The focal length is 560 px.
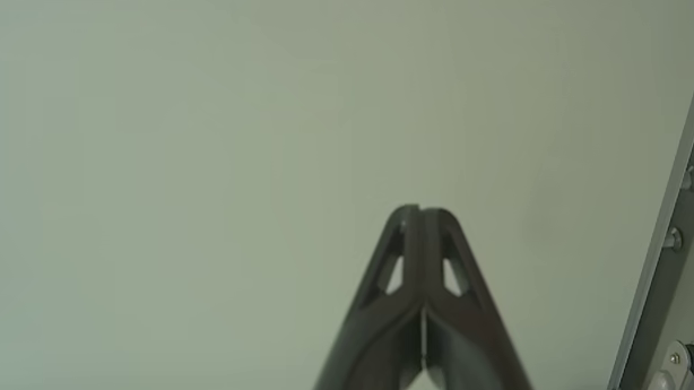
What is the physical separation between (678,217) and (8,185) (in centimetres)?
91.2

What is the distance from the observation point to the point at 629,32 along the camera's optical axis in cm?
59.2

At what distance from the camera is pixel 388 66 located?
0.62 m

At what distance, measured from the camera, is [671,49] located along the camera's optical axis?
600mm

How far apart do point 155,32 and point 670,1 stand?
56.4 centimetres

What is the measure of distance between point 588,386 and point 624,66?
21.66 inches

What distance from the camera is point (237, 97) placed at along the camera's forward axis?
2.110 ft

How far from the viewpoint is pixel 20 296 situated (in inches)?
30.98

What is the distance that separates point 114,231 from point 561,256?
594 millimetres

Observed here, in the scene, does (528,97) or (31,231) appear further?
(31,231)

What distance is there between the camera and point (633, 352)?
93.1 cm

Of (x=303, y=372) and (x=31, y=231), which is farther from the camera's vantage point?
(x=303, y=372)

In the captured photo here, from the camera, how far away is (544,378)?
2.898ft

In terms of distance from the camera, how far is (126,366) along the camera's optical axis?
0.86 m

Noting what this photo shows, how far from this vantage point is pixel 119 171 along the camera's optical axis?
0.69 metres

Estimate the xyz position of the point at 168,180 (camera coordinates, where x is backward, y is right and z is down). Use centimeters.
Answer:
(-69.3, -21.2, -1.8)

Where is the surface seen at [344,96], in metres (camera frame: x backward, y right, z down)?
(-0.642, -0.002, -0.114)

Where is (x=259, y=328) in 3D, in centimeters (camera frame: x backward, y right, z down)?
(-81.9, -12.3, 19.2)

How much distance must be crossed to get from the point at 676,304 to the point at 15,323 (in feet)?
3.16

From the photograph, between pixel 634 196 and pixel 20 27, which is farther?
pixel 634 196

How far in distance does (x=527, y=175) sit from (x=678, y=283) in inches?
13.29

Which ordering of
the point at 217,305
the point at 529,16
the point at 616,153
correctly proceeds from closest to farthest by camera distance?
1. the point at 529,16
2. the point at 616,153
3. the point at 217,305

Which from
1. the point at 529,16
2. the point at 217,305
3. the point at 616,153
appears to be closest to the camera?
the point at 529,16
